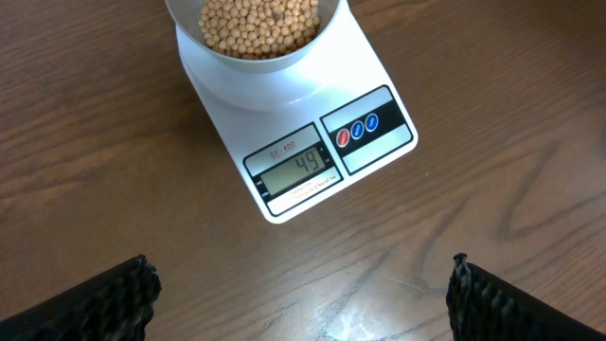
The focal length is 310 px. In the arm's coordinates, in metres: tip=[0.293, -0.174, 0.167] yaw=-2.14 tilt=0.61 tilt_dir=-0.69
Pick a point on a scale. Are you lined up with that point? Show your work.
Scale: at (312, 122)
Where the gripper would land if lowered straight down: (287, 239)
Gap right in the image ~ 0.019 m
Gap up in the image ~ 0.098 m
Image right, in the arm's axes = (cos(yaw), sin(yaw)) = (cos(-2.14), sin(-2.14)) = (-0.539, -0.842)
Image up, in the arm's axes = (-sin(yaw), cos(yaw)) = (0.842, -0.539)
Move = gap right * image right + gap up * image up = 0.019 * (-0.539, -0.842) + 0.098 * (0.842, -0.539) = (0.072, -0.069) m
Goal = tip + move = (0.293, -0.174) + (0.072, -0.069) = (0.365, -0.243) m
Distance to move = sqrt(0.072**2 + (-0.069)**2) = 0.100 m
Lined up (within 0.02 m)? 0.100 >= 0.02, so no
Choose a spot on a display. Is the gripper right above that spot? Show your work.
Display: at (306, 165)
Where the gripper would land if lowered straight down: (287, 239)
Gap right in the image ~ 0.014 m
Gap up in the image ~ 0.063 m
Image right, in the arm's axes = (cos(yaw), sin(yaw)) = (cos(-2.14), sin(-2.14)) = (-0.539, -0.842)
Image up, in the arm's axes = (-sin(yaw), cos(yaw)) = (0.842, -0.539)
Move = gap right * image right + gap up * image up = 0.014 * (-0.539, -0.842) + 0.063 * (0.842, -0.539) = (0.045, -0.046) m
Goal = tip + move = (0.293, -0.174) + (0.045, -0.046) = (0.338, -0.220) m
Distance to move = sqrt(0.045**2 + (-0.046)**2) = 0.064 m
Lined up (within 0.02 m)? 0.064 >= 0.02, so no
